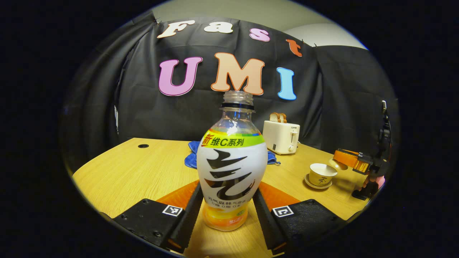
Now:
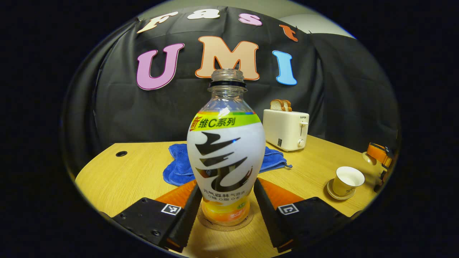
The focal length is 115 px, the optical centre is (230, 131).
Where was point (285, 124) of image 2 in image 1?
[280, 132]
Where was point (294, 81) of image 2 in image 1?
[294, 97]
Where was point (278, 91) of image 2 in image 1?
[279, 105]
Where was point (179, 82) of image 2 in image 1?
[197, 92]
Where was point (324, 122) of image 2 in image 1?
[321, 133]
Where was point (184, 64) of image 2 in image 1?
[202, 77]
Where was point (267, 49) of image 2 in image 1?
[272, 66]
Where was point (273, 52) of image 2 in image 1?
[277, 69]
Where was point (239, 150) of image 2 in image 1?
moved
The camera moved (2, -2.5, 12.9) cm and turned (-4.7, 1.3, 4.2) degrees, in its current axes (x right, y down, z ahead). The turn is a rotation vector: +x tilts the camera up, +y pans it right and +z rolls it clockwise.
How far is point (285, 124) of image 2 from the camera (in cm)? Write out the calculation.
In image 1: (280, 132)
Lens distortion: too large to triangulate
Estimated depth ~ 39.4 cm
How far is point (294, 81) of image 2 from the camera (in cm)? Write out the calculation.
In image 1: (294, 97)
Lens distortion: too large to triangulate
Estimated depth ~ 66.9 cm
